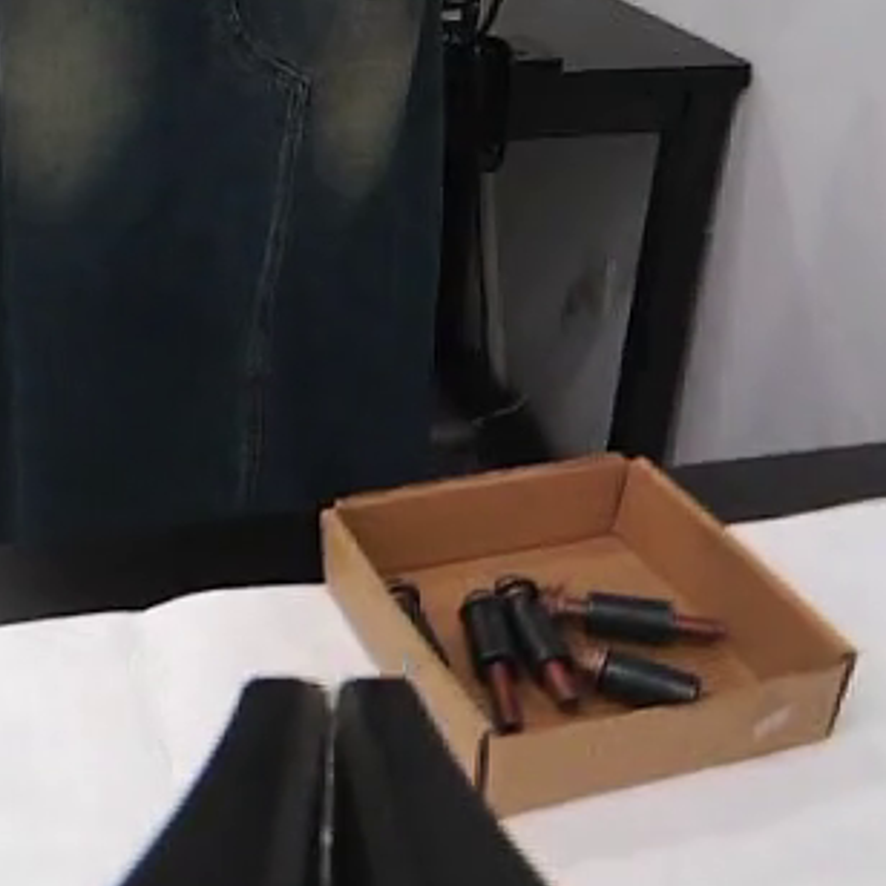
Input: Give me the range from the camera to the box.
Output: 517 millimetres.
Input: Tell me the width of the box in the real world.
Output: 161 millimetres.
